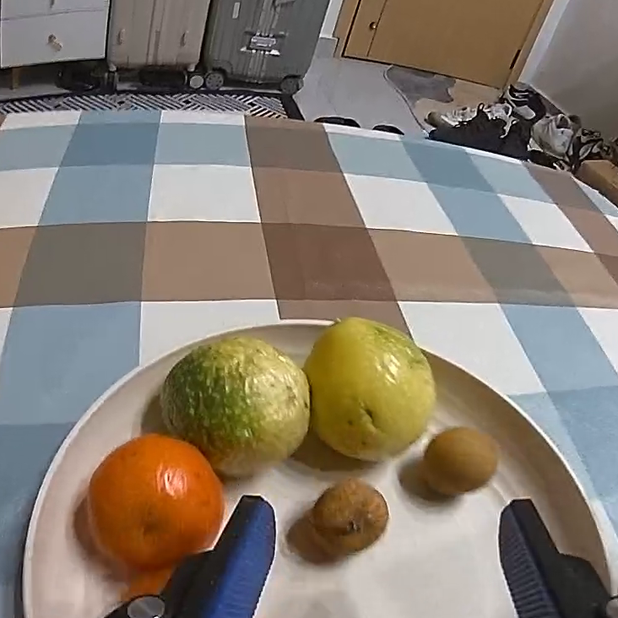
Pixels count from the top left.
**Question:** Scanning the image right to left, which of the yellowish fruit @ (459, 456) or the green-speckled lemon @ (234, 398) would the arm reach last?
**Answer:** The green-speckled lemon

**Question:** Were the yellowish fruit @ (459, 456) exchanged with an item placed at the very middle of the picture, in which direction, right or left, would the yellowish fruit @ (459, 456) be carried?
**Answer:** Left

